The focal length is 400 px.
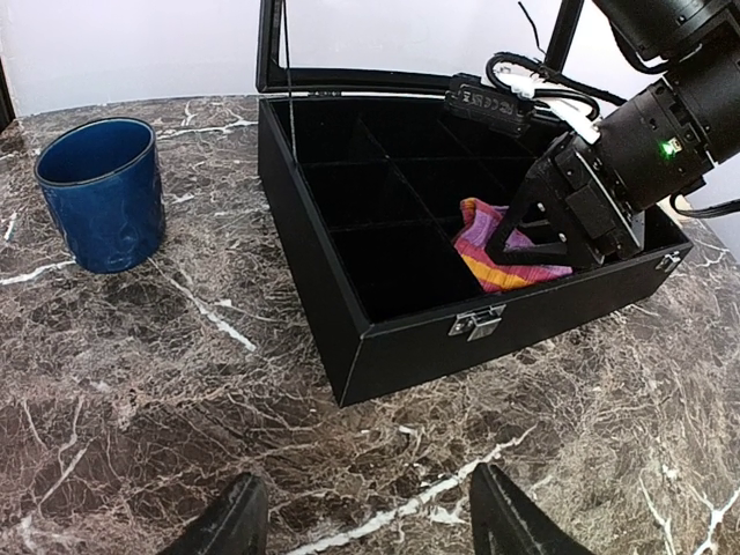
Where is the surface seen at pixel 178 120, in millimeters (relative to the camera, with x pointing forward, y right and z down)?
(408, -213, -186)

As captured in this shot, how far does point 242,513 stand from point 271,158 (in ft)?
0.845

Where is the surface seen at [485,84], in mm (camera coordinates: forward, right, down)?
(209, 74, -115)

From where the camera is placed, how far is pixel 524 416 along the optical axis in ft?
0.764

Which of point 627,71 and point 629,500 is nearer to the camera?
point 629,500

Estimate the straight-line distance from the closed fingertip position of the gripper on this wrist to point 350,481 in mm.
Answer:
113

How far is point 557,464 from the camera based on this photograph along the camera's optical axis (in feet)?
0.696

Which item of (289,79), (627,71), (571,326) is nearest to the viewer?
(571,326)

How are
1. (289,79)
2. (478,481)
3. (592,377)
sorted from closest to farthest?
1. (478,481)
2. (592,377)
3. (289,79)

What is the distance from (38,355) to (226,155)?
25.7 cm

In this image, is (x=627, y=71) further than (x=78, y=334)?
Yes

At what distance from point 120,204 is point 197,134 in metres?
0.212

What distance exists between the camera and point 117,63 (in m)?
0.410

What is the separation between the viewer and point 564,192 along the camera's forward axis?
182 millimetres

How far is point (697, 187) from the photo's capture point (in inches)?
6.01

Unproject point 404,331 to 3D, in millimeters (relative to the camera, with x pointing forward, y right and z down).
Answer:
(174, 19, 23)

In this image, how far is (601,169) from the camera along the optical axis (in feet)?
0.559

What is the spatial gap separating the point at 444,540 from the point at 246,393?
0.138 m

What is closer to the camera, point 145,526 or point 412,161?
point 145,526

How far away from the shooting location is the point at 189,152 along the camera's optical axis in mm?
368

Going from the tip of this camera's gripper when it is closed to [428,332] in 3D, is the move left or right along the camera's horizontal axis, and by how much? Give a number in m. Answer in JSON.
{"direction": "right", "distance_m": 0.030}

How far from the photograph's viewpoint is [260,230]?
12.07 inches

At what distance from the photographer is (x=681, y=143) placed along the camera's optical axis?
0.453 feet

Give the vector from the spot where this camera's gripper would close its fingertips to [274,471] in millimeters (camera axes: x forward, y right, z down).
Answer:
(97, -48, 47)

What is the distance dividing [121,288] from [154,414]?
10.1 cm

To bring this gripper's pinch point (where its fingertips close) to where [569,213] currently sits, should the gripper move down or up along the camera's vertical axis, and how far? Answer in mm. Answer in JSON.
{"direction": "up", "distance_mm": 88}

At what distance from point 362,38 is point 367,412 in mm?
465
